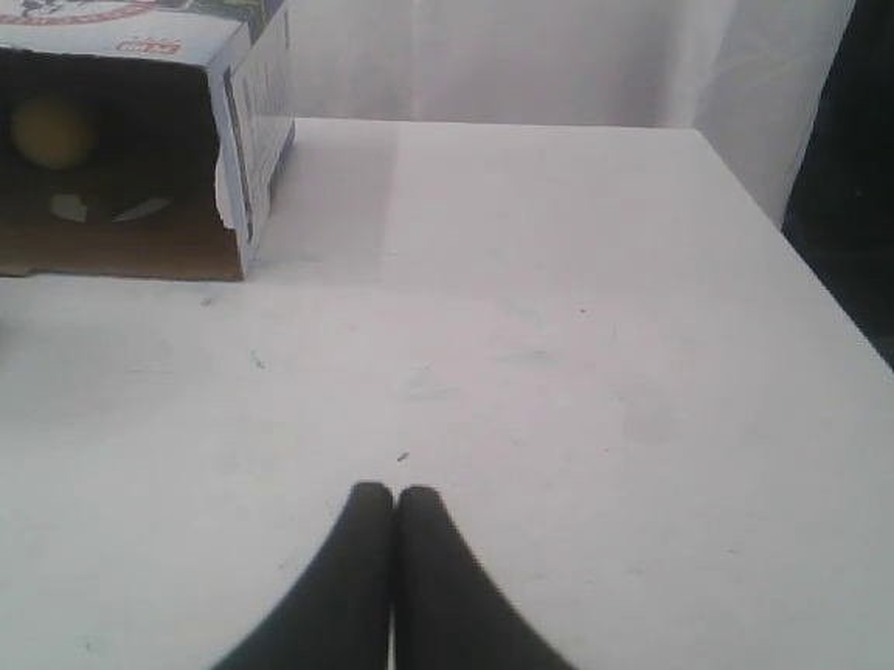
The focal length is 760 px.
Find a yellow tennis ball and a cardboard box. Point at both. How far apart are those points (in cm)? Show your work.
Yellow tennis ball: at (53, 131), depth ~ 56.8 cm
Cardboard box: at (154, 217), depth ~ 52.6 cm
Offset across the image ~ 11.1 cm
Depth offset = 56.8 - 52.6 = 4.2 cm
Straight-line distance = sqrt(offset across the image**2 + depth offset**2) = sqrt(11.1**2 + 4.2**2) = 11.9 cm
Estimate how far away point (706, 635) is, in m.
0.279
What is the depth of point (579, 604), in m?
0.289
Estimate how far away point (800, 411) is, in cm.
38.1
